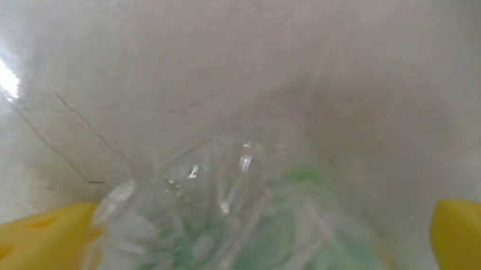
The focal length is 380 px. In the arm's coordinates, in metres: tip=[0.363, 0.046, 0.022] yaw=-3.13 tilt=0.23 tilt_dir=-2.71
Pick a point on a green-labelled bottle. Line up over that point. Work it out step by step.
Green-labelled bottle: pixel (246, 231)
Going straight down, the gripper lands at: (259, 198)
Offset right in the picture ≈ -0.003 m
Offset up in the picture ≈ -0.010 m
Picture right, in the arm's axes = (cos(yaw), sin(yaw)) = (cos(-3.13), sin(-3.13)) = (-1.000, -0.012)
Picture up, in the arm's axes = (-sin(yaw), cos(yaw)) = (0.012, -1.000)
Move = offset right × picture right + offset up × picture up = -0.003 × (-1.000, -0.012) + (-0.010) × (0.012, -1.000) = (0.003, 0.010) m
Target = tip + move = (0.363, 0.046) + (0.003, 0.010) = (0.366, 0.056) m
Length of the move = √(0.003² + 0.010²) = 0.010 m
Lined up before the move (within 0.02 m)? 0.010 < 0.02, so yes
